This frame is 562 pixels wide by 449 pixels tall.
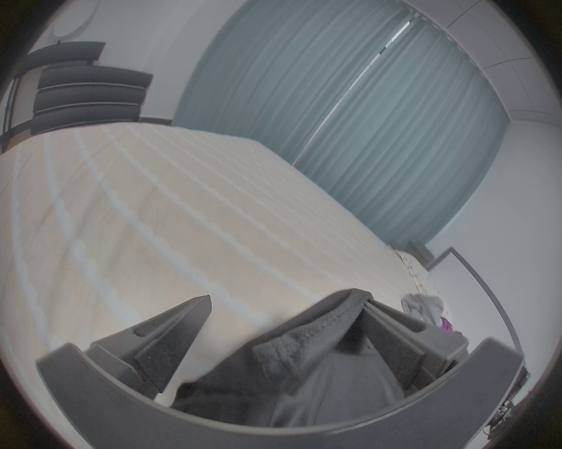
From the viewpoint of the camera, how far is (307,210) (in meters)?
0.512

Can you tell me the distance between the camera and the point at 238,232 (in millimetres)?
236

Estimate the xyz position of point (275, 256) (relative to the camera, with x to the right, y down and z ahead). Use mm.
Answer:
(-8, 53, 245)

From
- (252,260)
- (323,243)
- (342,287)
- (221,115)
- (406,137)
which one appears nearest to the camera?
(252,260)

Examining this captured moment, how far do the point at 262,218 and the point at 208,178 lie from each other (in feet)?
0.483

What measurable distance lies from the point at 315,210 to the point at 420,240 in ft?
5.358

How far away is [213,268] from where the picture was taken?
0.165m

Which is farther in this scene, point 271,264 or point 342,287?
point 342,287

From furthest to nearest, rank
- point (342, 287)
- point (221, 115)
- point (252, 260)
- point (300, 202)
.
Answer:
point (221, 115)
point (300, 202)
point (342, 287)
point (252, 260)

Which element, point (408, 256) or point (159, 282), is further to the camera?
point (408, 256)

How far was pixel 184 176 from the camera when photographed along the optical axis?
25.3 centimetres

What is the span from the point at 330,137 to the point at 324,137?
5.6cm

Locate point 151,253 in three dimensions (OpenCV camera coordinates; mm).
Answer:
(-136, 30, 129)

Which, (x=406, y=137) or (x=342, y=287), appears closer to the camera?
(x=342, y=287)

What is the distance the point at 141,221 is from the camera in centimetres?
14.2

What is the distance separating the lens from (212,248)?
184mm

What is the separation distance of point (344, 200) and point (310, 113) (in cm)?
84.8

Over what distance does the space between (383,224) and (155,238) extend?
1686 mm

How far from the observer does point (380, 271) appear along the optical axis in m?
0.514

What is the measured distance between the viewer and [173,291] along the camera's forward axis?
11.9cm

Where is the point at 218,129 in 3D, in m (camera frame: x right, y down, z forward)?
(-0.650, -1.000, 1.367)

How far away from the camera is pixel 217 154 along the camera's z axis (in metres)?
0.434

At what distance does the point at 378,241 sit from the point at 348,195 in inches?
21.01
